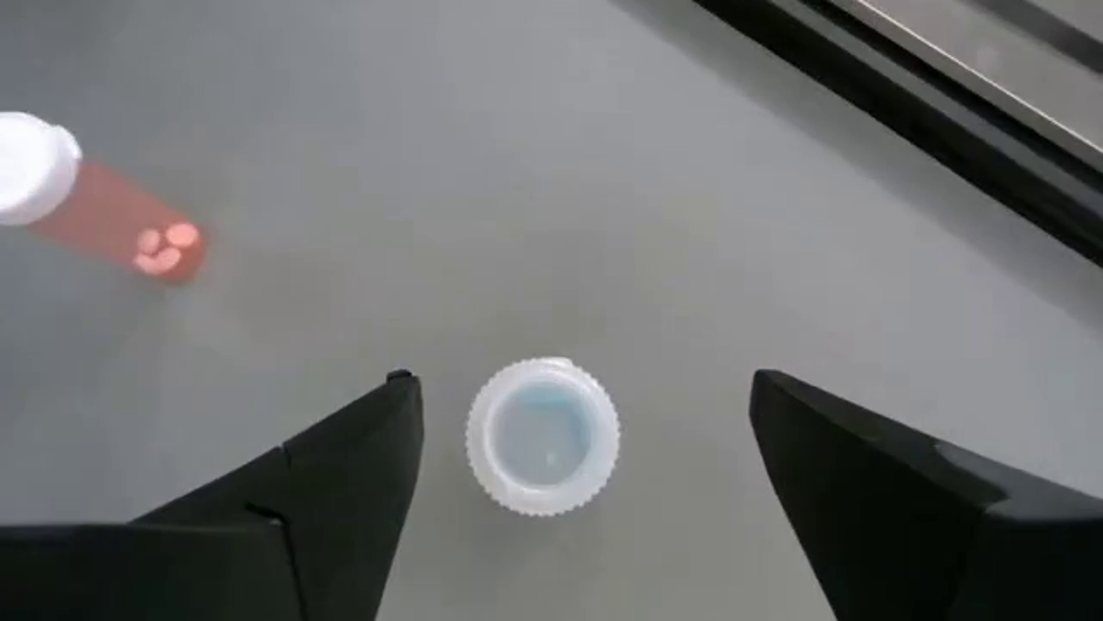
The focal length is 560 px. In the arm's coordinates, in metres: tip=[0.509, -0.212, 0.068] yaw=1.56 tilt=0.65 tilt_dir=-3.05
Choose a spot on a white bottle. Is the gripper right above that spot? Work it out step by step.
White bottle: pixel (542, 437)
Where the gripper would land: (601, 405)
Gap right in the picture ≈ -0.013 m
Gap up in the picture ≈ -0.006 m
Picture right, in the arm's axes = (cos(yaw), sin(yaw)) = (cos(1.56), sin(1.56)) = (0.011, 1.000)
Picture up, in the arm's axes = (-sin(yaw), cos(yaw)) = (-1.000, 0.011)
Move = gap right * picture right + gap up * picture up = -0.013 * (0.011, 1.000) + (-0.006) * (-1.000, 0.011) = (0.006, -0.013) m
New position = tip + move = (0.509, -0.212) + (0.006, -0.013) = (0.515, -0.225) m
Length of the move = sqrt(0.006^2 + (-0.013)^2) = 0.014 m
Lined up (within 0.02 m)? 0.014 < 0.02, so yes
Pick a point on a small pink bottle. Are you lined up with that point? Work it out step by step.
Small pink bottle: pixel (121, 225)
Where the gripper would land: (601, 405)
Gap right in the picture ≈ -0.131 m
Gap up in the picture ≈ 0.052 m
Picture right, in the arm's axes = (cos(yaw), sin(yaw)) = (cos(1.56), sin(1.56)) = (0.011, 1.000)
Picture up, in the arm's axes = (-sin(yaw), cos(yaw)) = (-1.000, 0.011)
Move = gap right * picture right + gap up * picture up = -0.131 * (0.011, 1.000) + 0.052 * (-1.000, 0.011) = (-0.053, -0.130) m
New position = tip + move = (0.509, -0.212) + (-0.053, -0.130) = (0.456, -0.342) m
Length of the move = sqrt((-0.053)^2 + (-0.130)^2) = 0.140 m
Lined up (within 0.02 m)? 0.140 >= 0.02, so no
